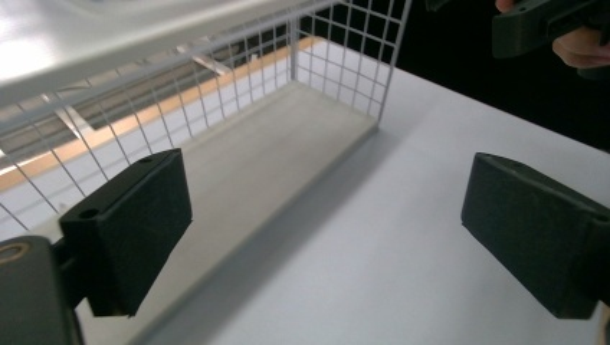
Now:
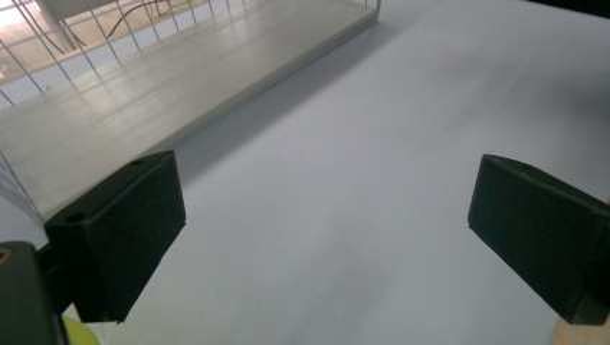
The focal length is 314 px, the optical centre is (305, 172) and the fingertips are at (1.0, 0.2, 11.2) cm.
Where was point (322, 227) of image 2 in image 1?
out of view
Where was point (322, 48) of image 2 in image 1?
[333, 165]
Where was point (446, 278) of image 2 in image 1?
out of view
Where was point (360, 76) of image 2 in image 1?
[368, 198]
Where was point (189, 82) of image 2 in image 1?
[210, 203]
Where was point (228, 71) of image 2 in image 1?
[248, 193]
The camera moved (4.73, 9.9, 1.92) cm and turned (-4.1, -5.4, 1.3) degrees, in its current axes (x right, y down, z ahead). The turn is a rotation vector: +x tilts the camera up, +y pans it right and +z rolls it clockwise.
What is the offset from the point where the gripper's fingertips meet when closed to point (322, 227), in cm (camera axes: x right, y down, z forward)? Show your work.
Match in image 1: out of view, so can't triangulate
Depth: about 20.5 cm
Right of the camera = (x - centre x) * depth / focal length = (322 - 305) * 20.5 / 314 = 1.1 cm
Down from the camera = (y - centre y) * depth / focal length = (227 - 172) * 20.5 / 314 = 3.6 cm
Offset = (right, down, depth) - fingertips = (1.1, 3.6, 20.5) - (1.0, 0.2, 11.2) = (0.1, 3.4, 9.3) cm
Would closing now pinch that exact spot? no
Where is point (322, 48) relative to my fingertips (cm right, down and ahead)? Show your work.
Match in image 1: (333, 165)
Lens distortion: small
With the camera's turn undone = (333, 165) rotated by (4.1, 5.4, -1.3) degrees = (363, 141)
Parallax in y = 141 - 48 = 93 px
Pixels from centre = 141 - 172 = -31 px
Depth = (focal length * move down - pixels from centre * move ahead) / parallax = (314 * 9.9 - (-31) * 1.92) / 93 = (3108.6 - (-59.52)) / 93 = 3168.12 / 93 = 34.1 cm
Right of the camera = (x - centre x) * depth / focal length = (322 - 305) * 34.1 / 314 = 1.8 cm
Down from the camera = (y - centre y) * depth / focal length = (48 - 172) * 34.1 / 314 = -13.5 cm
Offset = (right, down, depth) - fingertips = (1.8, -13.5, 34.1) - (1.0, 0.2, 11.2) = (0.8, -13.7, 22.9) cm
Would closing now pinch that exact spot? no
